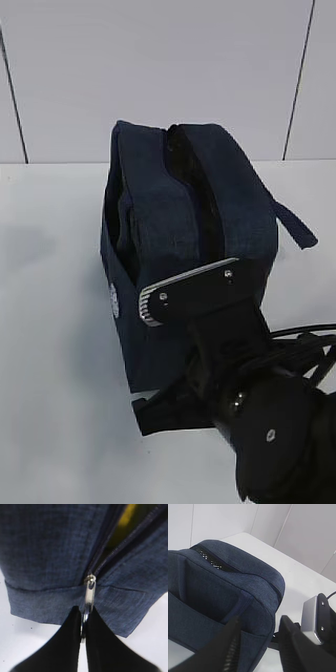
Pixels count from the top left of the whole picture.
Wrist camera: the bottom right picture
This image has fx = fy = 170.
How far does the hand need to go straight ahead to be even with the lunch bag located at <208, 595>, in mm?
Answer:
Approximately 145 mm
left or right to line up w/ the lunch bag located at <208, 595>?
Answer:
Left
